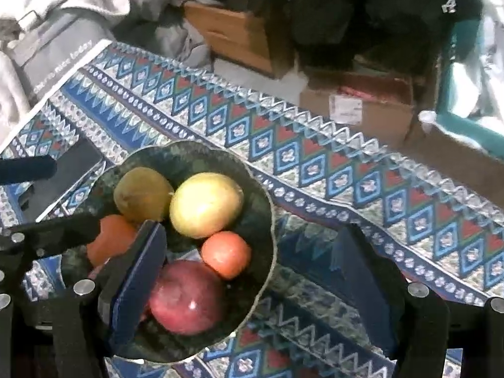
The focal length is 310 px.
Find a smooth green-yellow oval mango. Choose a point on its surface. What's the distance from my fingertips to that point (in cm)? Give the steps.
Where the fingertips would meet: at (252, 234), depth: about 12.9 cm
Smooth green-yellow oval mango: at (208, 202), depth: about 28.4 cm
Forward = object depth - fingertip depth = 28.4 - 12.9 = 15.5 cm
Right of the fingertips: about -4.0 cm
Down from the fingertips: about 1.2 cm
Total distance = sqrt(forward^2 + right^2 + down^2) = sqrt(15.5^2 + (-4.0)^2 + 1.2^2) = 16.1 cm
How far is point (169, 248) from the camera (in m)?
0.324
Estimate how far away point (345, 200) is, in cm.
29.4
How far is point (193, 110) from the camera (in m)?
0.420
